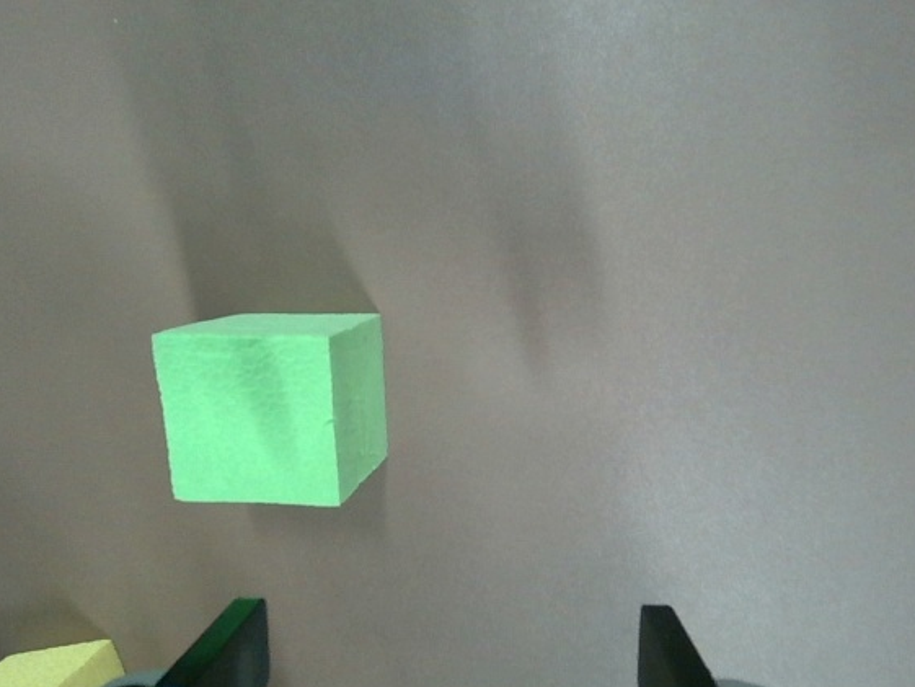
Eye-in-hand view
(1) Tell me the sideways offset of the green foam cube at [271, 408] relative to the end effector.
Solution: Looks like 6 centimetres left.
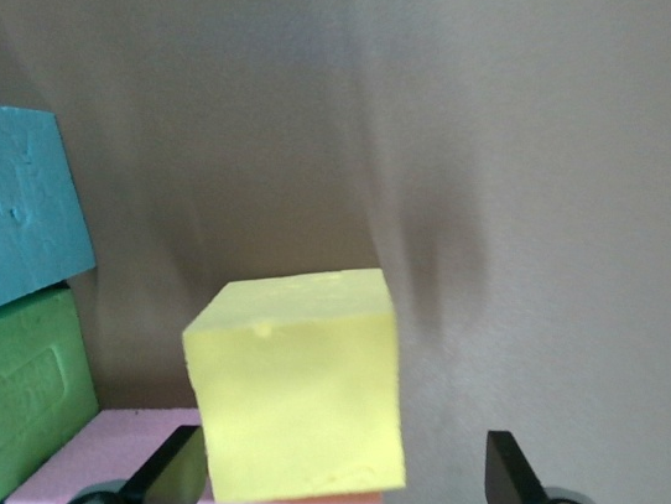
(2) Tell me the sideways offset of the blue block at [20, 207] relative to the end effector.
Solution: Looks like 11 centimetres left.
